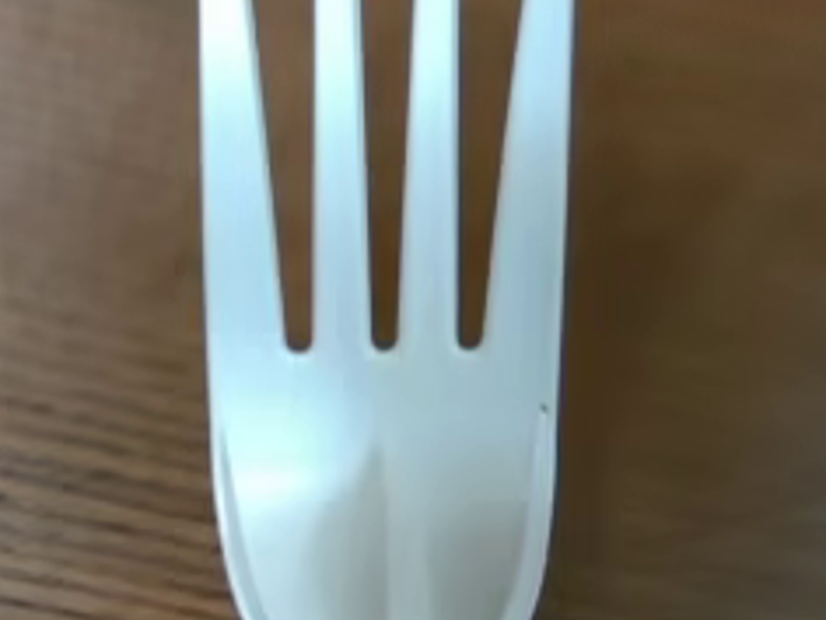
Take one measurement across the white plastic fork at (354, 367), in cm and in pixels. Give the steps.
True span ≈ 3.3 cm
Edges: (211, 367), (558, 367)
Span in the image = 558 − 211 = 347 px
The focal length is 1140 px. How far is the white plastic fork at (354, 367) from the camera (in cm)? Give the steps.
Depth = focal length × true span / span in the image = 1140 × 3.3 / 347 = 10.8 cm
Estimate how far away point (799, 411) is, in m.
0.115
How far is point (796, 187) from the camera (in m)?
0.110
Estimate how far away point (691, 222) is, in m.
0.109
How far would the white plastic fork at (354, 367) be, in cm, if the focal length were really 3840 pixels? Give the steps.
Depth = focal length × true span / span in the image = 3840 × 3.3 / 347 = 36.5 cm
